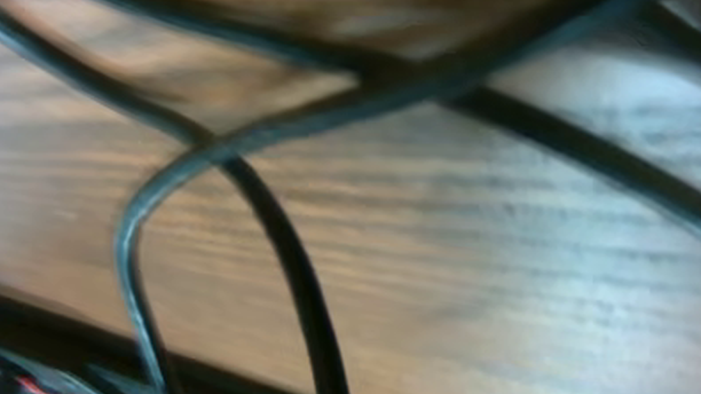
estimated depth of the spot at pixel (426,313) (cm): 15.6
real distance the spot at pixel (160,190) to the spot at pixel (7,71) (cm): 4.6
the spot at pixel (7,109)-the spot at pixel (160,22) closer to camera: spot at pixel (160,22)
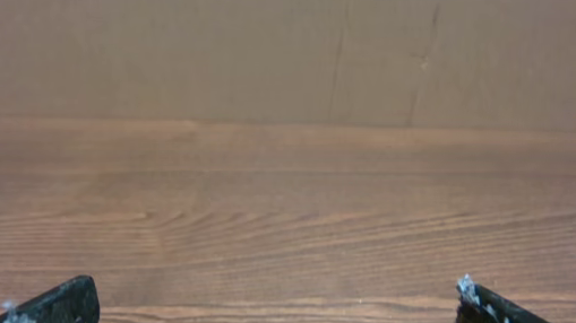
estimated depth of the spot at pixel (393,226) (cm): 40.7
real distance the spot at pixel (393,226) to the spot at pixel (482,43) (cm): 39.2
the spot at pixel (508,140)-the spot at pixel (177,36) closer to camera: spot at pixel (177,36)
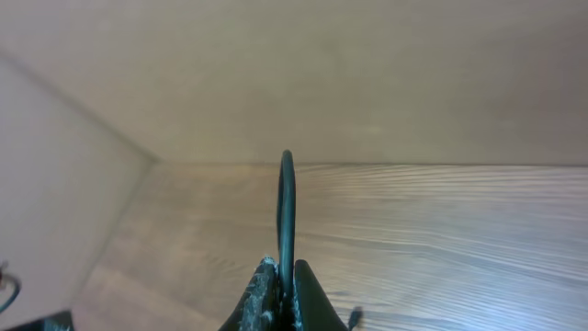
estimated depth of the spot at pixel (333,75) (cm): 43.9
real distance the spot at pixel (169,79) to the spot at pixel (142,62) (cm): 5.5
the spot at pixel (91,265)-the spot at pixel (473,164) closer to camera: spot at pixel (473,164)
